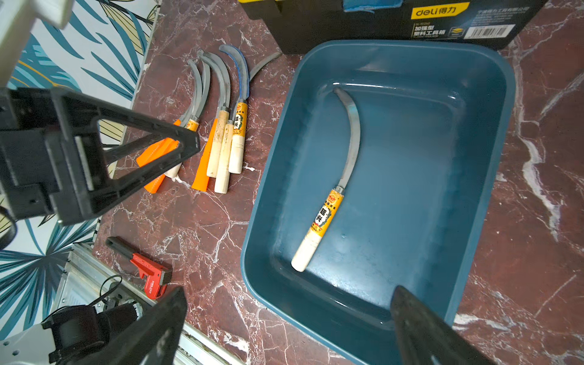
From where this photo was taken, how far away is the surface at x=126, y=90?
around 61.0cm

whether the surface at x=450, y=72 is farther from the viewer than the surface at x=289, y=37
(Y/N)
N

how far away is the surface at x=419, y=192 from the camera in this shot
around 28.4cm

depth of the surface at x=431, y=246
around 26.8cm

Estimate depth: the surface at x=353, y=347.
around 24.0cm

